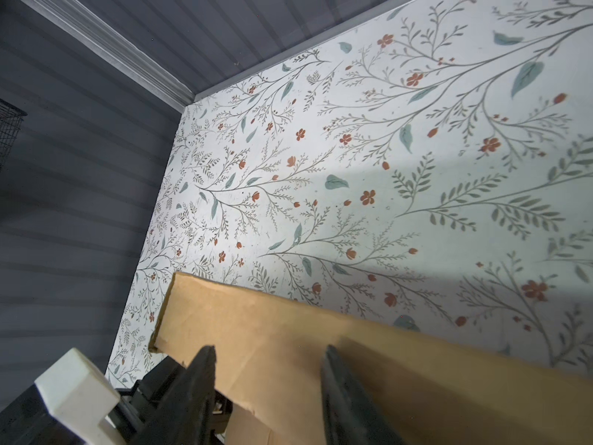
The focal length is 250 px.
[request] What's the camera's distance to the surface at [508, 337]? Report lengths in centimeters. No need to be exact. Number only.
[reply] 20
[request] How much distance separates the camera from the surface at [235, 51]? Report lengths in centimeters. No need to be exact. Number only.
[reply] 49
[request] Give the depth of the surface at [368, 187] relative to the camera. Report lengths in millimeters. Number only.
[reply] 286
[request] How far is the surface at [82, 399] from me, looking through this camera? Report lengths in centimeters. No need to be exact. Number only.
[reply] 11
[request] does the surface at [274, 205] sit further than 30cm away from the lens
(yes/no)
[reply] yes
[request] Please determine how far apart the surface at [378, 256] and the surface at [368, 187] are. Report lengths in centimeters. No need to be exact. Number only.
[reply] 7
